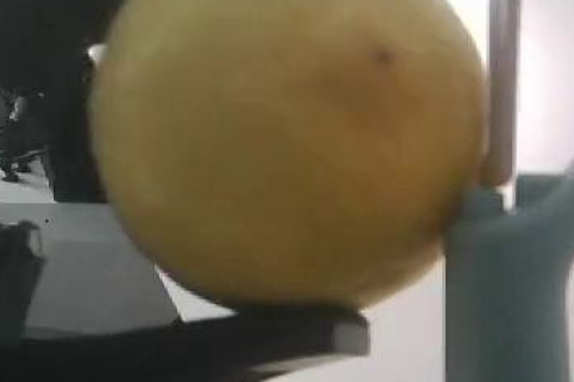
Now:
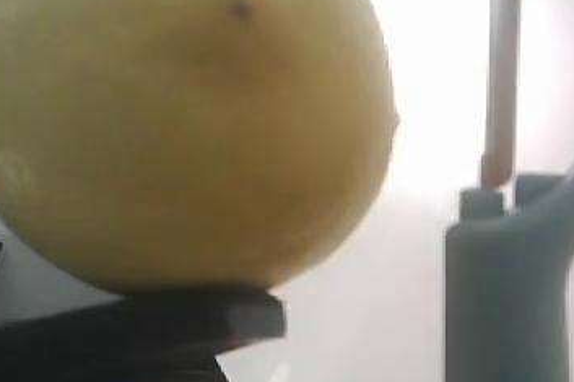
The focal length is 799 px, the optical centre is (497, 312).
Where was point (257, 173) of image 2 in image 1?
[379, 204]
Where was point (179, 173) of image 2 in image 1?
[310, 201]
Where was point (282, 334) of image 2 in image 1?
[366, 352]
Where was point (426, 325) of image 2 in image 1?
[433, 351]
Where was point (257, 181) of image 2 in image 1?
[378, 212]
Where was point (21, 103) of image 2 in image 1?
[167, 127]
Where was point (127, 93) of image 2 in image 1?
[271, 124]
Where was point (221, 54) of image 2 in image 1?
[360, 93]
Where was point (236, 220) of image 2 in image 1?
[353, 247]
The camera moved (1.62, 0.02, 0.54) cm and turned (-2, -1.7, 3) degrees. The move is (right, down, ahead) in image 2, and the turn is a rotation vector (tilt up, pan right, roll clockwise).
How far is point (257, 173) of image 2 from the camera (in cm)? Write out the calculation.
Same point in image 1: (379, 204)
Lens distortion: small
Corrected for the turn = (379, 204) rotated by (2, 1.7, -3) degrees = (396, 182)
Parallax in x = 396 - 257 = 139 px
Pixels from centre = 396 - 497 = -101 px
Depth = (focal length · move right - pixels from centre · move ahead) / parallax = (799 · 1.62 - (-101) · 0.54) / 139 = (1294.38 - (-54.54)) / 139 = 1348.92 / 139 = 9.7 cm
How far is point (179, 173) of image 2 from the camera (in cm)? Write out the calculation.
Same point in image 1: (310, 201)
Lens distortion: small
Corrected for the turn = (310, 201) rotated by (2, 1.7, -3) degrees = (328, 183)
Parallax in x = 328 - 179 = 149 px
Pixels from centre = 328 - 497 = -169 px
Depth = (focal length · move right - pixels from centre · move ahead) / parallax = (799 · 1.62 - (-169) · 0.54) / 149 = (1294.38 - (-91.26)) / 149 = 1385.64 / 149 = 9.3 cm
